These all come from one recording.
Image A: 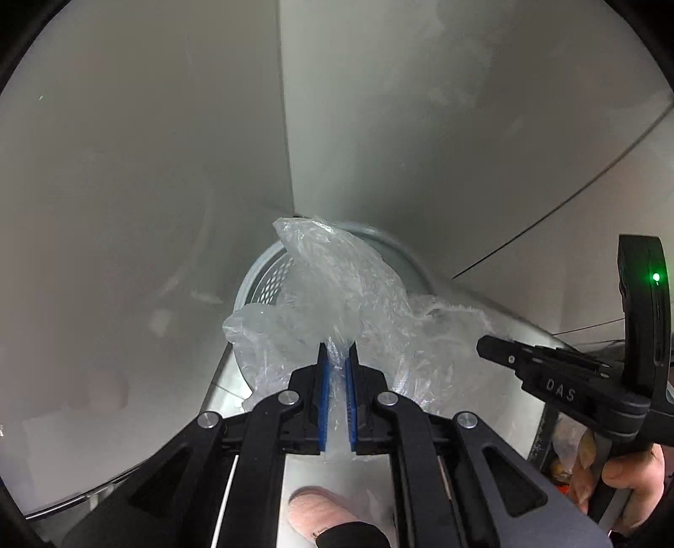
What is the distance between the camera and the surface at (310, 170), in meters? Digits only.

0.372

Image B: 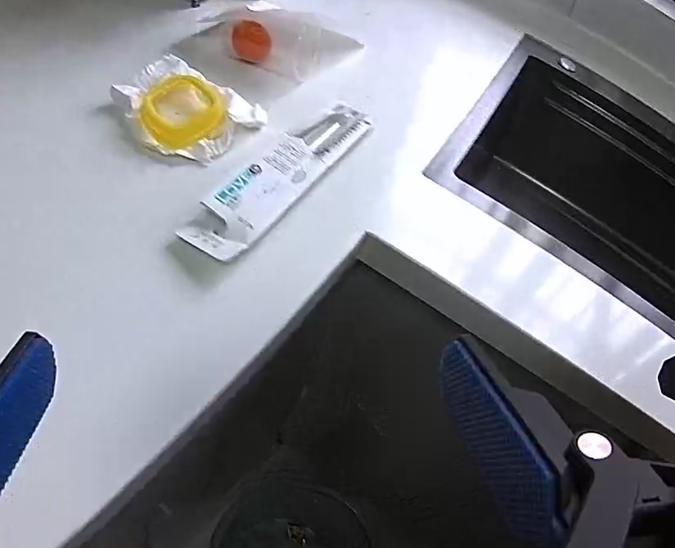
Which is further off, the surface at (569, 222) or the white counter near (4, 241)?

surface at (569, 222)

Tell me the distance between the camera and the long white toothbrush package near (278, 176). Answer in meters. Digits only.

0.392

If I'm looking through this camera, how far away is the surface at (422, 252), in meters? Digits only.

0.404

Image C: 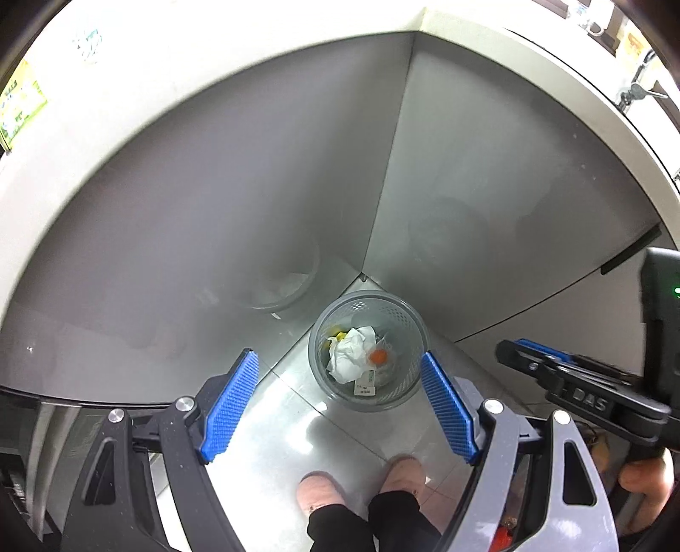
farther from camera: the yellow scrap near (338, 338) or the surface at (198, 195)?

yellow scrap near (338, 338)

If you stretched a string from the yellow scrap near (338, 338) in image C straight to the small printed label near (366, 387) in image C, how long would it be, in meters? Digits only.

0.162

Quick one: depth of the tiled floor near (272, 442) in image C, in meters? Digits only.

0.671

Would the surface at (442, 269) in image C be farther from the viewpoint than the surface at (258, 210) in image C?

Yes

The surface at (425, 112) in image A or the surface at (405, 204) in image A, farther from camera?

surface at (405, 204) in image A

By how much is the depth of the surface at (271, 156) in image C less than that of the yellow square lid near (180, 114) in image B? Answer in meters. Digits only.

0.243

